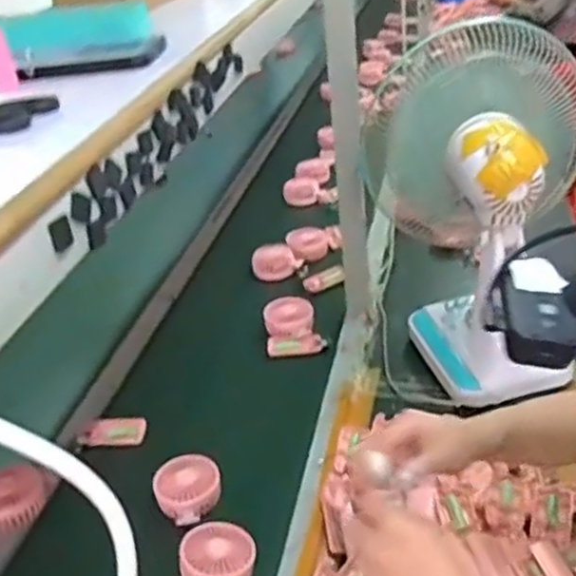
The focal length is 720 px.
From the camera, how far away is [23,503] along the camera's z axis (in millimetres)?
1021

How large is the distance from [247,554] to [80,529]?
1.059 ft

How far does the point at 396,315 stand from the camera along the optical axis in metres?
1.40

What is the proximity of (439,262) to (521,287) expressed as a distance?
3.555ft

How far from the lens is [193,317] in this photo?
1.50 meters

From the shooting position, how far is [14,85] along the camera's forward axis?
52.2 centimetres

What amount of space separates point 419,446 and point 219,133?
2121mm

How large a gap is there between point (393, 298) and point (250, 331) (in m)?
0.31

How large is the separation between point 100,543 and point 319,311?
59.8 centimetres

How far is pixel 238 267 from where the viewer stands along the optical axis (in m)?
1.65

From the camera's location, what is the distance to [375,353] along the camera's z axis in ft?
4.21

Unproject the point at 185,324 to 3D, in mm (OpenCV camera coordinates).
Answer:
(-211, 77, 1486)

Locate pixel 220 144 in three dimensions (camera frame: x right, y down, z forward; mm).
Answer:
(-246, -517, 2638)

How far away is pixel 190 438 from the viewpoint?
1199 mm

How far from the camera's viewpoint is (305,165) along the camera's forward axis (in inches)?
81.90

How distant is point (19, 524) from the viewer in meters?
1.00

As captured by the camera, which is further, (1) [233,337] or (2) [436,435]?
(1) [233,337]

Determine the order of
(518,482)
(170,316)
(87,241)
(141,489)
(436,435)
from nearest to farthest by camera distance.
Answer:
(87,241)
(436,435)
(518,482)
(141,489)
(170,316)

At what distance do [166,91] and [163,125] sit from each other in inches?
1.05

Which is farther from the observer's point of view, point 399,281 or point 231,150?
point 231,150

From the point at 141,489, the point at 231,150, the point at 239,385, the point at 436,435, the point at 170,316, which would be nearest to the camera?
the point at 436,435

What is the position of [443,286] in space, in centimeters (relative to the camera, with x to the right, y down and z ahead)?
(31.5, -0.2, 145.2)

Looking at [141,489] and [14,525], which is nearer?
[14,525]
